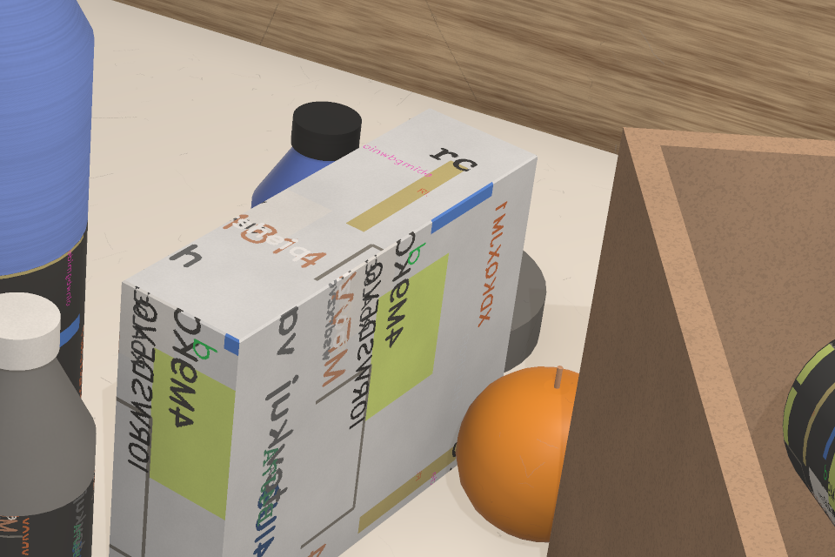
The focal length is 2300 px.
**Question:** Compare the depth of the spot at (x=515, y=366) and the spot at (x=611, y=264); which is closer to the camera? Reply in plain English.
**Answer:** Should be the spot at (x=611, y=264).

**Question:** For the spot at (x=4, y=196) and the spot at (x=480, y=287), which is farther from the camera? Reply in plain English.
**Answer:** The spot at (x=480, y=287) sits farther back.

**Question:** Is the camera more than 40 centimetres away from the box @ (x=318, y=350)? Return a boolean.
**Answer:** True

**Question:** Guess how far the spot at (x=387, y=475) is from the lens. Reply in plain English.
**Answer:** The depth is 97.9 centimetres.

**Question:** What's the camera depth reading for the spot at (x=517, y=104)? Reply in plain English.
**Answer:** That's 130.9 centimetres.

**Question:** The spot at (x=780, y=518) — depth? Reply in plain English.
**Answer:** 94.7 centimetres.

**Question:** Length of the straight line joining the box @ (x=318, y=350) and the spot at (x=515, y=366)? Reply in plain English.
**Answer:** Just about 23.8 centimetres.

